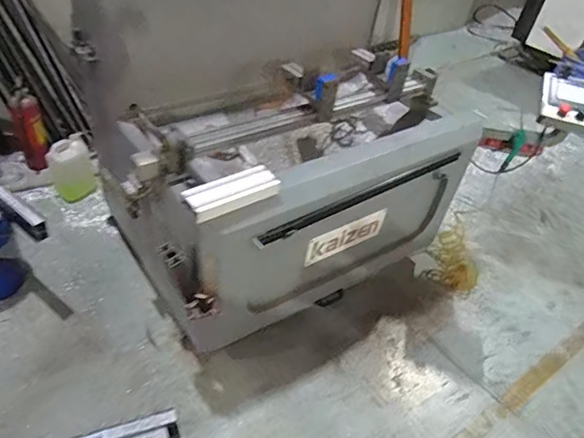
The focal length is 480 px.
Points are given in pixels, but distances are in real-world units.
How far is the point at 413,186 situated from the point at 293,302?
1.988 ft

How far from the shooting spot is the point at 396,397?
1.74m

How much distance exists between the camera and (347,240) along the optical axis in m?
1.76

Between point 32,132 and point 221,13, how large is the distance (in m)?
1.32

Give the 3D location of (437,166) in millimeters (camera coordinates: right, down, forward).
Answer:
(516, -188, 1772)

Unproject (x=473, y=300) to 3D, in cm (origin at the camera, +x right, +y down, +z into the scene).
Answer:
(78.3, 35.6, 215.9)

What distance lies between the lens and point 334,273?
1.82 metres

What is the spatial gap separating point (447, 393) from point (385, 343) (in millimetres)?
281

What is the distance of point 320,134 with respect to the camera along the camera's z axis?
1999 mm

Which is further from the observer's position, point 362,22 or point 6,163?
point 6,163

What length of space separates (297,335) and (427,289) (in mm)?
658

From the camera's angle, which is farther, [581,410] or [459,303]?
[459,303]

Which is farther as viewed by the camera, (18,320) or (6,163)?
(6,163)

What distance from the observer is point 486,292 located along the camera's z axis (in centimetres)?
220.0

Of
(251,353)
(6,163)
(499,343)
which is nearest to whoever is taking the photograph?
(251,353)

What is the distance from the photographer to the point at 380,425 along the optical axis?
164.9 cm

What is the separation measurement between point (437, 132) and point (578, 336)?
3.558 ft

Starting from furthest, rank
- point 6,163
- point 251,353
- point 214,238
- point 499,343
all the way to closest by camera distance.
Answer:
point 6,163 > point 499,343 > point 251,353 > point 214,238

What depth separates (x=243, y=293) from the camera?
1554mm

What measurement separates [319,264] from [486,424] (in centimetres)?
79.7

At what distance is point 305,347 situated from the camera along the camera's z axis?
185.8 cm

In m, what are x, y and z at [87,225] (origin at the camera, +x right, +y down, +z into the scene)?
(-0.992, 0.033, 2.250)

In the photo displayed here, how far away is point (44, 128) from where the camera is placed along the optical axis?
2.40m
